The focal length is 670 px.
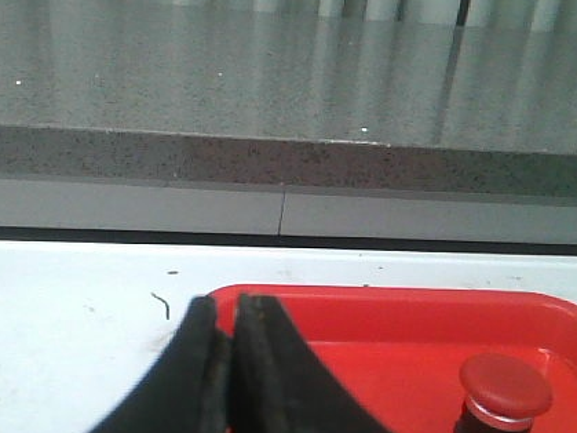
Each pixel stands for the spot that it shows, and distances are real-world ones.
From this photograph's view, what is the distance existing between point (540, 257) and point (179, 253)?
1.019 ft

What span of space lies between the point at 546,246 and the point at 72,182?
0.41 meters

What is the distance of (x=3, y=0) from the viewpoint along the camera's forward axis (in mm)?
949

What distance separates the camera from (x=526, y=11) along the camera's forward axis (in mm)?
1217

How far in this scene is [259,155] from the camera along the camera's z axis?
0.52 meters

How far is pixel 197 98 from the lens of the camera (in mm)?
600

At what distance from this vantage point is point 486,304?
0.46 metres

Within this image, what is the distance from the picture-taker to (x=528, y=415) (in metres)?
0.29

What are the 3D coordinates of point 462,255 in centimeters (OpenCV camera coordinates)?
(14.7, 3.3, 59.1)

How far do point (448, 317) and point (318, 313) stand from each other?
0.09 metres

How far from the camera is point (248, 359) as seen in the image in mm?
103

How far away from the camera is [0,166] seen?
19.54 inches

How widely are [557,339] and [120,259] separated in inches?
12.31

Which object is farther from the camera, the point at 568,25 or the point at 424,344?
the point at 568,25

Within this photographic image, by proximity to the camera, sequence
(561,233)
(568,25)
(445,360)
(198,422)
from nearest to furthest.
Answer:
(198,422) → (445,360) → (561,233) → (568,25)

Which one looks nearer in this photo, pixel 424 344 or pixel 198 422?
pixel 198 422

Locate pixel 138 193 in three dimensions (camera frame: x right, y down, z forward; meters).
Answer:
(-0.120, -0.018, 0.531)

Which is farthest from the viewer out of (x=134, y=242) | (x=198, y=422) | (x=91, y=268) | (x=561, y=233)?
(x=561, y=233)

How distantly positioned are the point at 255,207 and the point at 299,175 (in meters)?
0.05

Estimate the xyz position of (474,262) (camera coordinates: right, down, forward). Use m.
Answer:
(0.154, 0.038, 0.580)

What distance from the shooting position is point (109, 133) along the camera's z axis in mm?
497

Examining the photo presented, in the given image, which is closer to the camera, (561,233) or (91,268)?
(91,268)

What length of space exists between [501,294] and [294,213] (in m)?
0.17
